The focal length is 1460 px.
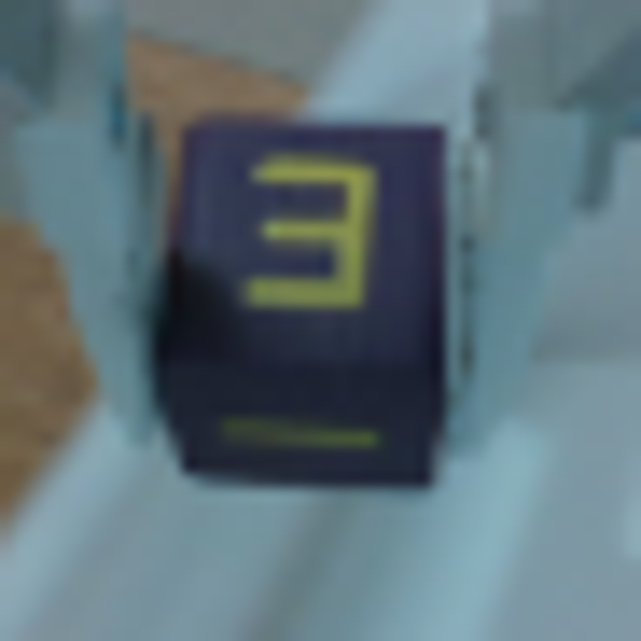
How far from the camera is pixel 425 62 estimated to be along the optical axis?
1.113ft

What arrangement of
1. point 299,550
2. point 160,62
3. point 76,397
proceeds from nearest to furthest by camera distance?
point 299,550 < point 76,397 < point 160,62

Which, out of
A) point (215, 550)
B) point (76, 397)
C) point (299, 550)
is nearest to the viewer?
point (215, 550)

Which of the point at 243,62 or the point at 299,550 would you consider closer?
the point at 299,550

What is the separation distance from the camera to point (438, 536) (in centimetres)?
35.4

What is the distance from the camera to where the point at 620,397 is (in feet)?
1.285

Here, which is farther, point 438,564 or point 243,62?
point 243,62

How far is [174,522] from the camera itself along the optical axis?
265mm

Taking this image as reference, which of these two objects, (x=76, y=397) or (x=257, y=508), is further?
(x=76, y=397)

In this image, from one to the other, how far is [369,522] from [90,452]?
123mm

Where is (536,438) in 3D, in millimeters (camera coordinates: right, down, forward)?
(56, 31, 378)

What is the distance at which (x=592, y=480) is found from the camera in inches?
14.58

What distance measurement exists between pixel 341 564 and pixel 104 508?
0.115 meters

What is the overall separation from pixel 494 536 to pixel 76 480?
14.3 centimetres

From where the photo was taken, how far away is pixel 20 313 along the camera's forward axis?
406mm

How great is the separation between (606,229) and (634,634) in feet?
0.342

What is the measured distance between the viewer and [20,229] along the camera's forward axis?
429 mm

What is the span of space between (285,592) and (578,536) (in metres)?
0.075

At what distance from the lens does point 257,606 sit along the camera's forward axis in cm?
32.6

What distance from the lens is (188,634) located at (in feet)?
0.966

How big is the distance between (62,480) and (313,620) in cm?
11.0

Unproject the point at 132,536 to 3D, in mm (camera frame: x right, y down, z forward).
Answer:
(-32, 37, 247)

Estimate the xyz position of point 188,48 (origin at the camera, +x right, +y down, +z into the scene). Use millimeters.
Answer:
(-45, -92, 497)
